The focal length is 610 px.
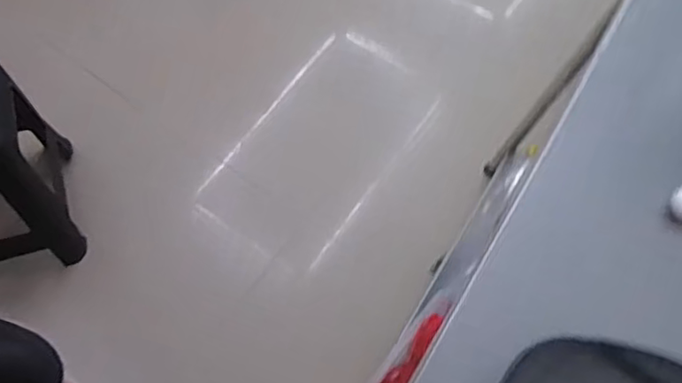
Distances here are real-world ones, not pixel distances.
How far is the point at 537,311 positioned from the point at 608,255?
0.108m

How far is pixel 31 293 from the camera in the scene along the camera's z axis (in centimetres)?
137.3

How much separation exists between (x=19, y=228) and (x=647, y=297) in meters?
1.110

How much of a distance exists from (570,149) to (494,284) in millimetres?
195

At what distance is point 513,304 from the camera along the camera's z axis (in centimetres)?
69.2

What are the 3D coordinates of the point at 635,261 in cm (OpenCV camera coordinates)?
(31.1, 7.5, 73.5)

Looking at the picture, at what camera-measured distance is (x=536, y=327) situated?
2.258 feet

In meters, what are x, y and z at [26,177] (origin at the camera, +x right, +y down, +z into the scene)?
(-0.656, -0.029, 1.167)

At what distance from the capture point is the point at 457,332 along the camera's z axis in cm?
65.4

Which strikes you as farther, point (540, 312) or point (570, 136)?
point (570, 136)

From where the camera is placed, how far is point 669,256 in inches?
29.06

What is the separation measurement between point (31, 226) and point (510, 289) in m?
1.006

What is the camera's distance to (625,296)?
72.2cm

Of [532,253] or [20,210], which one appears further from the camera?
[20,210]

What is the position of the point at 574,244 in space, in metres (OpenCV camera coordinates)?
(0.247, 0.057, 0.727)

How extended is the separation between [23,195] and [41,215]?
0.082 metres

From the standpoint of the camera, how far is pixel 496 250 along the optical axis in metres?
0.707

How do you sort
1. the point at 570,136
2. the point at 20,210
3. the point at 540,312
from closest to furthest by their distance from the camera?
the point at 540,312, the point at 570,136, the point at 20,210

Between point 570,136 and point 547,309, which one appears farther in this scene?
point 570,136

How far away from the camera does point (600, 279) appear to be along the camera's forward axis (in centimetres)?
72.3

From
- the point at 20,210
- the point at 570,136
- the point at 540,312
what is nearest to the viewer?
the point at 540,312

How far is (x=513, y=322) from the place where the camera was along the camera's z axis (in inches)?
26.89

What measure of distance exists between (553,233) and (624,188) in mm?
102
